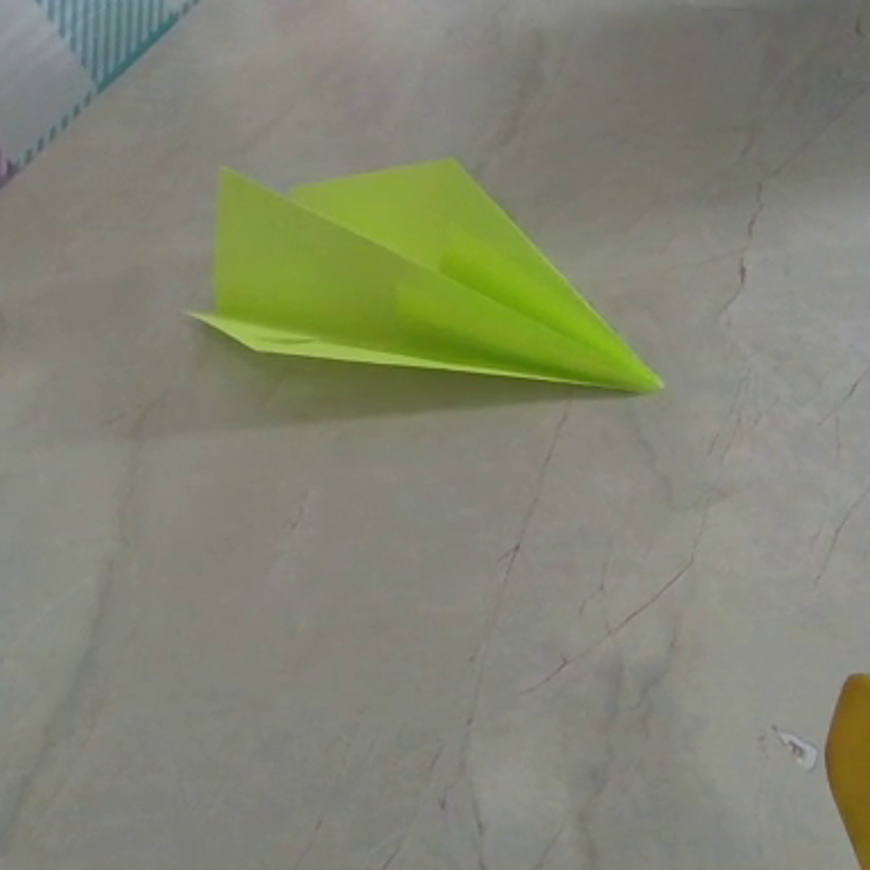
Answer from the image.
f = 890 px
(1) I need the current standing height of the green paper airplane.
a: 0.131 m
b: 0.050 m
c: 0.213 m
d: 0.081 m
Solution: b
